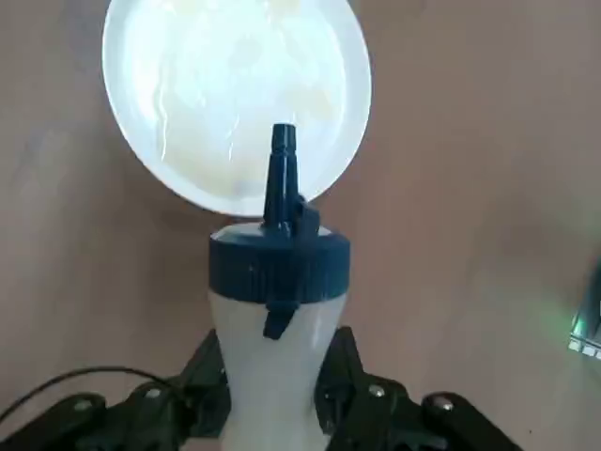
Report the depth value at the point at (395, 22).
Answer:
30 cm
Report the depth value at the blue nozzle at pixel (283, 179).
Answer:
12 cm
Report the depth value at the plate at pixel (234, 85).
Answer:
25 cm
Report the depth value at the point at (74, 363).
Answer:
25 cm
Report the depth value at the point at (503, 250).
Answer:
41 cm
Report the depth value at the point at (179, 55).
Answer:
24 cm
